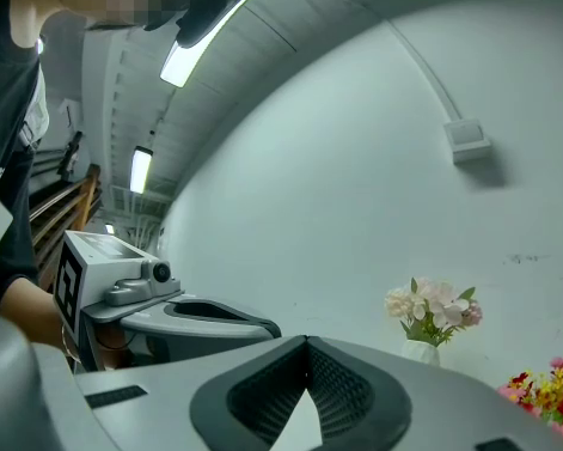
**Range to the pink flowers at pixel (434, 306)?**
15.9 cm

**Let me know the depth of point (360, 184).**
47.7 cm

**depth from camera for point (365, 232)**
43.0 cm

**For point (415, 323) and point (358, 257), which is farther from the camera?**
point (358, 257)

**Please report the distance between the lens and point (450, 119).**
31.5 cm

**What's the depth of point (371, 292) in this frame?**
37.7 cm

